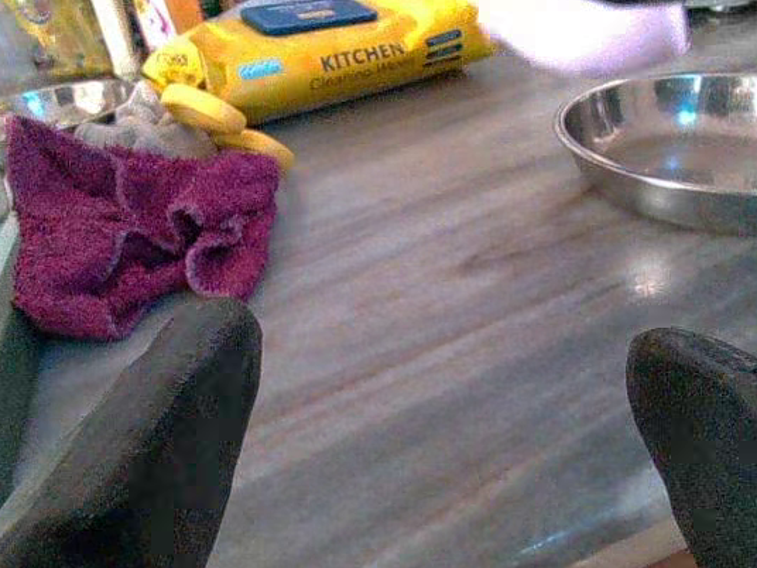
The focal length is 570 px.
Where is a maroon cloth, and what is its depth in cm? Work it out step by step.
Location: (112, 221)
Endpoints: (19, 222), (266, 261)
Span in pixels = √((266 − 19)² + (261 − 222)²) = 250 px
True span ≈ 10.0 cm
Depth = focal length × true span / span in pixels = 570 × 10.0 / 250 = 22.8 cm
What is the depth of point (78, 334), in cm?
20.5
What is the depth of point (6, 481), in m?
0.155
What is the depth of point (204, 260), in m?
0.227
